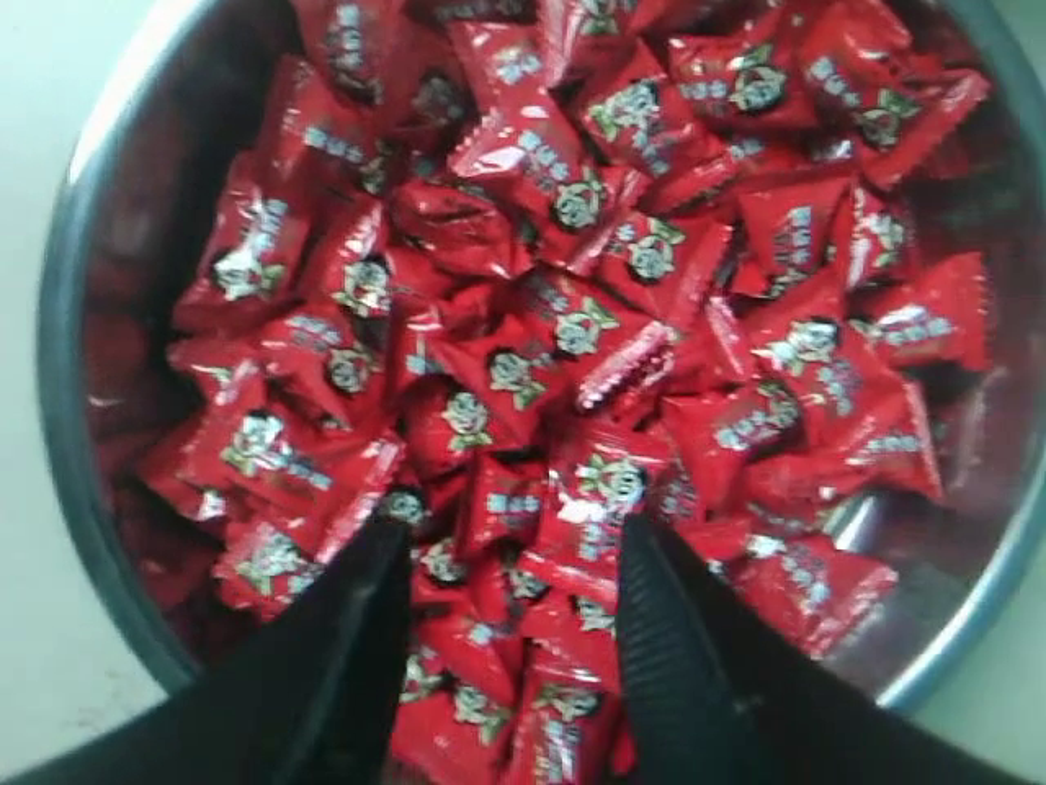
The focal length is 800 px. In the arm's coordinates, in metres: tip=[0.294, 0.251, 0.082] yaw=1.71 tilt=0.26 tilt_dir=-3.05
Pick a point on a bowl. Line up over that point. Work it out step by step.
Bowl: pixel (66, 327)
Going straight down, the gripper lands at: (508, 456)
Error right in the image ≈ -0.095 m
Error up in the image ≈ 0.031 m
Image right, in the arm's axes = (cos(yaw), sin(yaw)) = (cos(1.71), sin(1.71)) = (-0.139, 0.990)
Image up, in the arm's axes = (-sin(yaw), cos(yaw)) = (-0.990, -0.139)
Move = error right × image right + error up × image up = -0.095 × (-0.139, 0.990) + 0.031 × (-0.990, -0.139) = (-0.017, -0.098) m
Goal = tip + move = (0.294, 0.251) + (-0.017, -0.098) = (0.277, 0.153) m
Distance to move = √((-0.017)² + (-0.098)²) = 0.099 m
Already lined up (within 0.02 m)? 0.099 ≥ 0.02, so no
